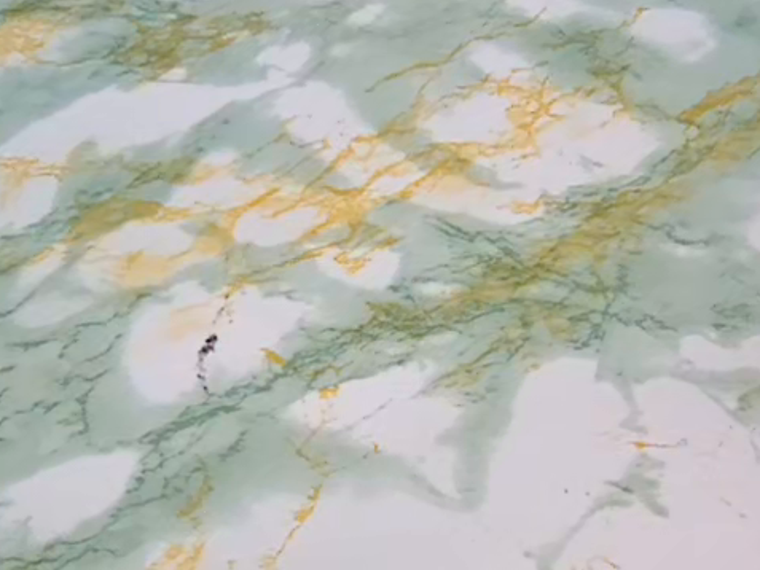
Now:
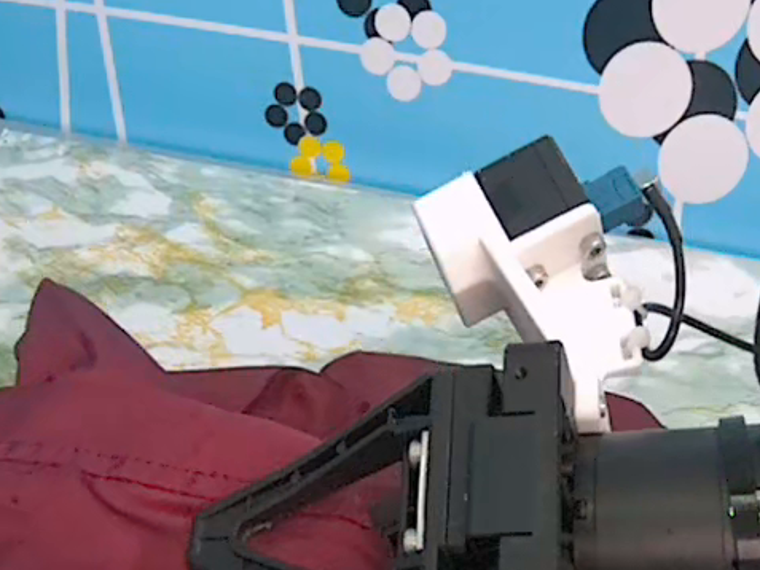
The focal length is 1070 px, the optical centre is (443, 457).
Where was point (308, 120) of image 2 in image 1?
out of view
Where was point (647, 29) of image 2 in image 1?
out of view
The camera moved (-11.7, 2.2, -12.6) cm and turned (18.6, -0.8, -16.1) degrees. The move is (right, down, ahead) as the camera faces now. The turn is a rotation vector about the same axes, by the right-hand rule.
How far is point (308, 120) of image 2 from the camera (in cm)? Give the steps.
Same point in image 1: out of view, so can't triangulate
Depth by eye ≈ 66.4 cm
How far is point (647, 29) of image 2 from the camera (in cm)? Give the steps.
Same point in image 1: out of view, so can't triangulate
Depth by eye ≈ 62.6 cm
